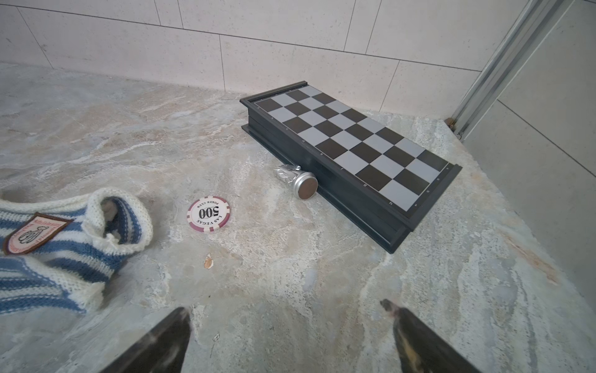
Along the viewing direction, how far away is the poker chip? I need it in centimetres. Around 20.4 centimeters
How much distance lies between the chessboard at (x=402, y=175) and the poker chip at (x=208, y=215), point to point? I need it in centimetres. Around 20.0 centimeters
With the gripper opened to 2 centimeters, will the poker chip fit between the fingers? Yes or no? No
